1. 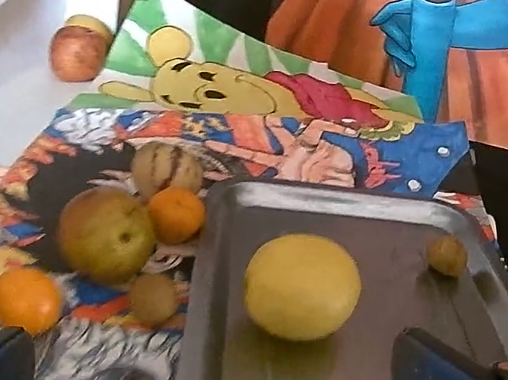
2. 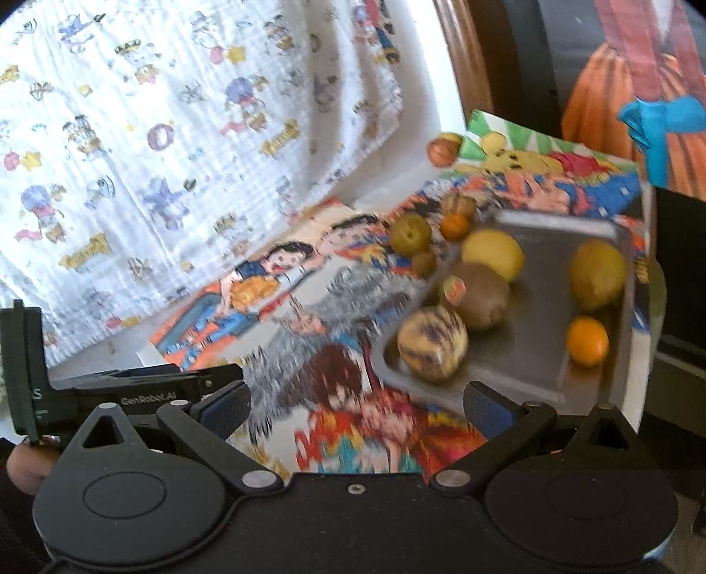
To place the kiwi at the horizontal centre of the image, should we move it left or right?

left

